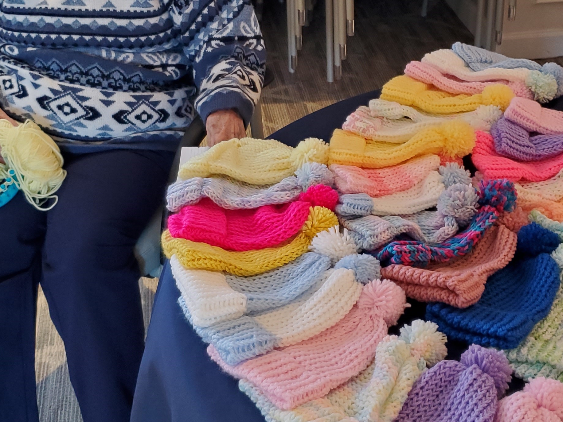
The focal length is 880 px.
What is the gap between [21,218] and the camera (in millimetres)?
1565

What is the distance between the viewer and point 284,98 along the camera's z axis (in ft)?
10.4

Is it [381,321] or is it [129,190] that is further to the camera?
[129,190]

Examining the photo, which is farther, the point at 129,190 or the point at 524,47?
the point at 524,47

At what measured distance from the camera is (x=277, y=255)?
1.14 m

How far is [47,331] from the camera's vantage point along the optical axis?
220 cm

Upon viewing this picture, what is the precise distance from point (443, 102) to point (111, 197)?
596mm

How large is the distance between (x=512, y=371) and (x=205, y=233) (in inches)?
16.7

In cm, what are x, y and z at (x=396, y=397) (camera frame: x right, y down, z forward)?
(12, 20, 94)

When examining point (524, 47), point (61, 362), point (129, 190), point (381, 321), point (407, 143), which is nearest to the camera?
point (381, 321)

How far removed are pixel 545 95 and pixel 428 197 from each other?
0.44 metres

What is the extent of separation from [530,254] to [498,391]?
252 millimetres

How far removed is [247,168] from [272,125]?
67.7 inches

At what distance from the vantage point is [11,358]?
5.30 ft

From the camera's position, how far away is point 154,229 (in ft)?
5.27

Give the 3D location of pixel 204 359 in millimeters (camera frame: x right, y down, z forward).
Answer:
(-87, 169, 1036)

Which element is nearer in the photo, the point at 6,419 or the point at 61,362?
the point at 6,419

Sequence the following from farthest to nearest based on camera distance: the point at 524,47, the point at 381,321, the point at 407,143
the point at 524,47
the point at 407,143
the point at 381,321

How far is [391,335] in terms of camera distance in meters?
1.02

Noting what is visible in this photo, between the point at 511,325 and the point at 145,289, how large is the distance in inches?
56.8

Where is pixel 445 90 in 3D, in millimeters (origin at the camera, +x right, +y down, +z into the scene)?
(288, -213, 1525)

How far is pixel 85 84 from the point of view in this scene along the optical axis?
1660 millimetres

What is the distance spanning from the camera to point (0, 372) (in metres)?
1.62
